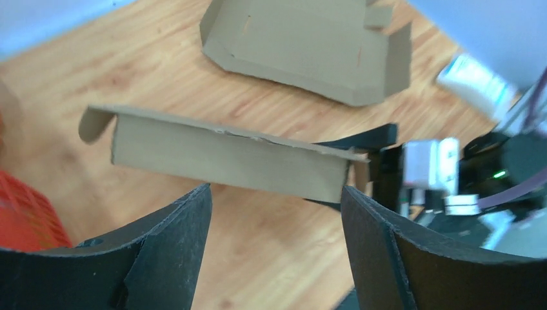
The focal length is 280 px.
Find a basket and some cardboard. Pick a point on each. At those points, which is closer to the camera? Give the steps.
Basket: pixel (33, 232), depth ≈ 31.8 cm
Cardboard: pixel (306, 44), depth ≈ 60.1 cm
Depths: 31.8 < 60.1
Closer: basket
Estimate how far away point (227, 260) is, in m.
0.436
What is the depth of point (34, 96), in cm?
48.5
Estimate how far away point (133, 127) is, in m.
0.275
